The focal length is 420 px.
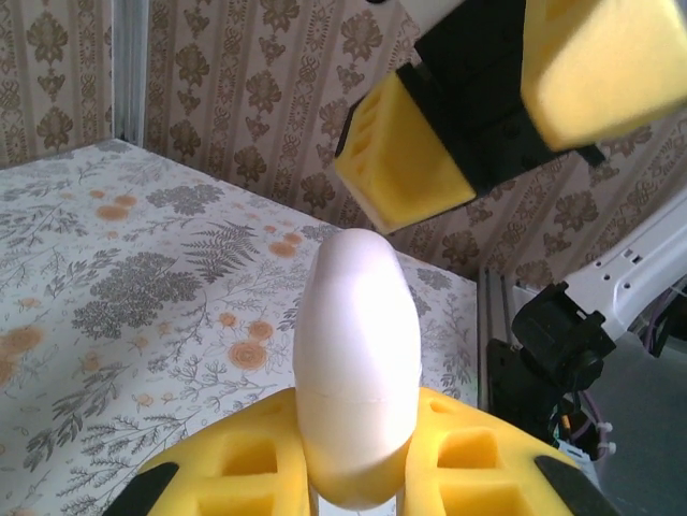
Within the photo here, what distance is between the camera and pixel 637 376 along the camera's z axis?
24.35 inches

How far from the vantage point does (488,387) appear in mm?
501

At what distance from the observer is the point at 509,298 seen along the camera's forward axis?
697 mm

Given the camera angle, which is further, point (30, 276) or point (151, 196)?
point (151, 196)

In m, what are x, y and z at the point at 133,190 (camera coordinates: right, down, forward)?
(-0.328, -0.104, 0.638)

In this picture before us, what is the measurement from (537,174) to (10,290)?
711 mm

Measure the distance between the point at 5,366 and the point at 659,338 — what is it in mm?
865

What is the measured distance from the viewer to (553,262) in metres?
0.724

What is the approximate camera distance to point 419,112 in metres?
0.153

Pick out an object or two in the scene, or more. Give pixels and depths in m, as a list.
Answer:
- charging case (357, 398): 0.061 m

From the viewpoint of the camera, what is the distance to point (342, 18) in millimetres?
642

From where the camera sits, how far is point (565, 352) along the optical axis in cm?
39.4

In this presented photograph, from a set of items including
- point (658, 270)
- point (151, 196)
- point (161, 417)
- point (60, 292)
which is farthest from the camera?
point (151, 196)

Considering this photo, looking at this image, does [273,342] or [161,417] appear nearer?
[161,417]

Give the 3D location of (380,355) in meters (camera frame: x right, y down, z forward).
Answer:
(0.005, 0.014, 0.061)

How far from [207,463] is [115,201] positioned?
0.632m

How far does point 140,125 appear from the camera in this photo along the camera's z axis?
814 millimetres

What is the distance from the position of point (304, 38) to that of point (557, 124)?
0.679m
